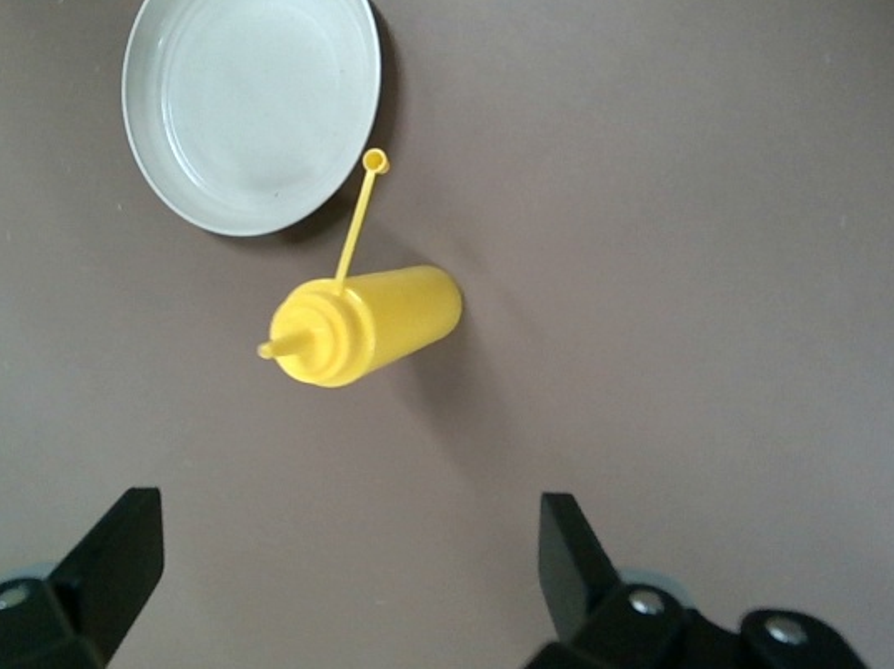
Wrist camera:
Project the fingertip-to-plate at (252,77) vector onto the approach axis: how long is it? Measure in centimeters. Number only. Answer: 29.2
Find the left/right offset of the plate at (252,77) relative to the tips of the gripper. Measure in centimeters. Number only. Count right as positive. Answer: -8.5
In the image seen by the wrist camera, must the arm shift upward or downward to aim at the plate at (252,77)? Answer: up
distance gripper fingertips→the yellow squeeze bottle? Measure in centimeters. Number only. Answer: 11.4
